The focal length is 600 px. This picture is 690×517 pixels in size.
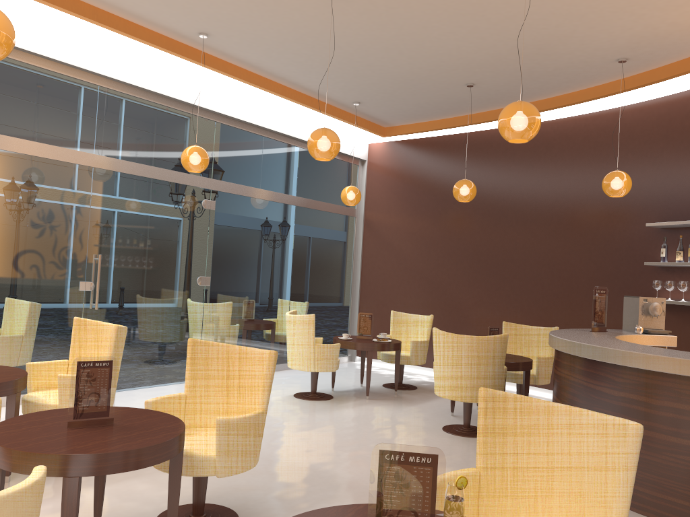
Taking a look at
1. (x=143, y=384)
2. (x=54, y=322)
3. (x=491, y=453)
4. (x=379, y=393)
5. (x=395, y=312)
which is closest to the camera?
(x=491, y=453)

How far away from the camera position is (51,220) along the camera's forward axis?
20.2 ft

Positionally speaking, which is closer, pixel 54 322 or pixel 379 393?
pixel 54 322

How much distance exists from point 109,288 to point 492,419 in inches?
207

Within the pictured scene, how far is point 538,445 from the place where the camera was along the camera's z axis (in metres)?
2.55

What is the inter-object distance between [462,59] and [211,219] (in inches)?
146

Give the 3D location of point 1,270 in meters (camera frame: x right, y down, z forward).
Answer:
(-3.34, 0.12, 5.80)

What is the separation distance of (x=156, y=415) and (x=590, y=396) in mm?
2894

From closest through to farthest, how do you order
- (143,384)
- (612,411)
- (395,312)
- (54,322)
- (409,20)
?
1. (612,411)
2. (409,20)
3. (54,322)
4. (143,384)
5. (395,312)

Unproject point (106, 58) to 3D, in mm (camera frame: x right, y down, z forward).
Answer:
(-2595, -2184, 6510)

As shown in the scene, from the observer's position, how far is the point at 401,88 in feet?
26.0

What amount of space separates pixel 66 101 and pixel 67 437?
4649 millimetres

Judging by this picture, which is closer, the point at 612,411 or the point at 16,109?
the point at 612,411

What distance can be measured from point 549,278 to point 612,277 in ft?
2.91

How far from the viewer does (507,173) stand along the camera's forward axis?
8730mm

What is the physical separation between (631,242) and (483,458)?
561 centimetres

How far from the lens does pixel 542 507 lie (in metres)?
2.50

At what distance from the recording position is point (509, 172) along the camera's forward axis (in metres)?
8.71

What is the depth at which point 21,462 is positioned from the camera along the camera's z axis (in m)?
2.46

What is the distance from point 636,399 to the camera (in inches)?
150

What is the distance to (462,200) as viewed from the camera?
765 centimetres

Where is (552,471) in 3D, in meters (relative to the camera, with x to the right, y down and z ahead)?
(0.87, 0.89, 2.50)

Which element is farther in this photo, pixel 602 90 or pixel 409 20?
pixel 602 90
